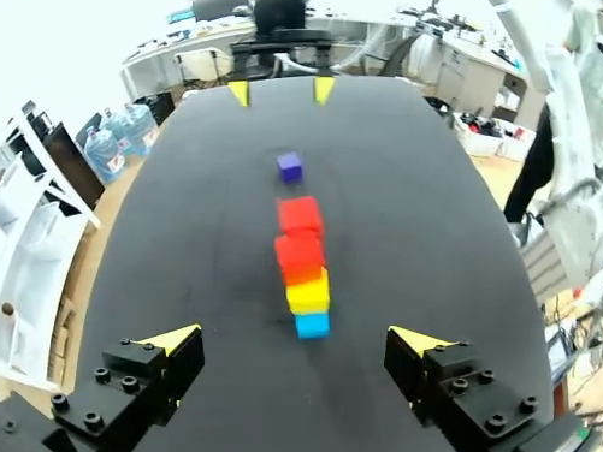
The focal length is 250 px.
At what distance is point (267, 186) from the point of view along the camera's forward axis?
1.276 ft

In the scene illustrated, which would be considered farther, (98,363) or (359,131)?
(359,131)

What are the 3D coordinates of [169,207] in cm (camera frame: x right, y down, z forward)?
(-21.7, -3.3, 37.7)

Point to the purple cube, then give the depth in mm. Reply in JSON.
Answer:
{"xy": [290, 165], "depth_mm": 370}

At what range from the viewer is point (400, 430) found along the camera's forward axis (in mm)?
183

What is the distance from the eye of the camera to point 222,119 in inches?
20.87

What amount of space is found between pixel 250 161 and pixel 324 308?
1.017 ft

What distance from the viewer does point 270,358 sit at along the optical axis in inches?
9.52

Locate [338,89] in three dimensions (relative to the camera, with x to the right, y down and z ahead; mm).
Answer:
(100, -361, 595)

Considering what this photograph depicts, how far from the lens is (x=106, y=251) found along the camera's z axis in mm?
330

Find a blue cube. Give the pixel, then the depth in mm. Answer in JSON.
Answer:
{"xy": [314, 323], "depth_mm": 232}

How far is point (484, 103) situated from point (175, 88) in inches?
132.33

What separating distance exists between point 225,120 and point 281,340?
48.1 centimetres

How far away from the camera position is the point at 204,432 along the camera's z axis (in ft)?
0.617

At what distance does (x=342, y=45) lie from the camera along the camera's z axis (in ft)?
6.709

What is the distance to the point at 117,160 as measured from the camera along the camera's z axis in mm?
1614

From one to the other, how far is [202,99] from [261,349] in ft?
2.193

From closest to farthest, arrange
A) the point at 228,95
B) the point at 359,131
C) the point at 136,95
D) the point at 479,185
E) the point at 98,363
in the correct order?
1. the point at 98,363
2. the point at 479,185
3. the point at 359,131
4. the point at 228,95
5. the point at 136,95

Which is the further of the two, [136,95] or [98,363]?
[136,95]
